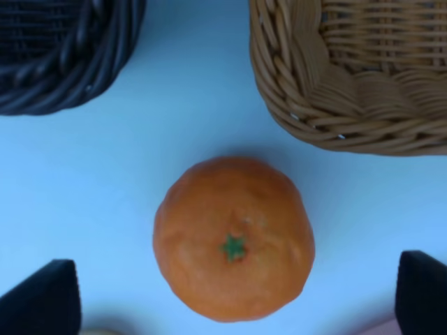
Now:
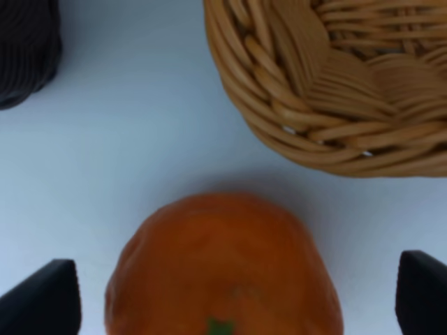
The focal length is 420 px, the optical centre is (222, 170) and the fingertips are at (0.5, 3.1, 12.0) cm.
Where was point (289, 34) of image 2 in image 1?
[302, 56]
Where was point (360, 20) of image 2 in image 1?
[353, 45]
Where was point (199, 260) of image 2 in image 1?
[223, 196]
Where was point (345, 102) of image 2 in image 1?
[333, 103]
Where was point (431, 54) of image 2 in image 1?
[400, 74]
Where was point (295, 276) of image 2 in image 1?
[286, 215]
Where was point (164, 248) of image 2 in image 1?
[199, 187]
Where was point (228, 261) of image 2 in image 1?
[243, 199]
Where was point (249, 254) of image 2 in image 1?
[258, 197]
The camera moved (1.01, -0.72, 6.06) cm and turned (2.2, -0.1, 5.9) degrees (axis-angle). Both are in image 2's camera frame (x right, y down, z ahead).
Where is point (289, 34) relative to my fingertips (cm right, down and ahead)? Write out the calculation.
Match in image 1: (302, 56)
Lens distortion: small
Without the rotation = (302, 56) rotated by (-2.2, 0.1, -5.9) degrees = (291, 66)
Parallax in y = 66 - 34 = 32 px
Pixels from centre = 66 - 170 = -104 px
Depth = (focal length * move down - pixels from centre * move ahead) / parallax = (420 * (-0.72) - (-104) * 6.06) / 32 = (-302.4 - (-630.24)) / 32 = 327.84 / 32 = 10.2 cm
Right of the camera = (x - centre x) * depth / focal length = (289 - 222) * 10.2 / 420 = 1.6 cm
Down from the camera = (y - centre y) * depth / focal length = (34 - 170) * 10.2 / 420 = -3.3 cm
From the fingertips = (right, down, depth) - fingertips = (1.6, -3.3, 10.2) - (0.5, 3.1, 12.0) = (1.1, -6.4, -1.8) cm
Between the fingers? no
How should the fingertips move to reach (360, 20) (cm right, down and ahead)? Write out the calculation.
Match in image 1: (353, 45)
Lens distortion: small
Without the rotation = (353, 45) rotated by (-2.2, 0.1, -5.9) degrees = (340, 50)
Parallax in y = 50 - 20 = 30 px
Pixels from centre = 50 - 170 = -120 px
Depth = (focal length * move down - pixels from centre * move ahead) / parallax = (420 * (-0.72) - (-120) * 6.06) / 30 = (-302.4 - (-727.2)) / 30 = 424.8 / 30 = 14.2 cm
Right of the camera = (x - centre x) * depth / focal length = (360 - 222) * 14.2 / 420 = 4.7 cm
Down from the camera = (y - centre y) * depth / focal length = (20 - 170) * 14.2 / 420 = -5.1 cm
From the fingertips = (right, down, depth) - fingertips = (4.7, -5.1, 14.2) - (0.5, 3.1, 12.0) = (4.2, -8.2, 2.2) cm
Between the fingers? no
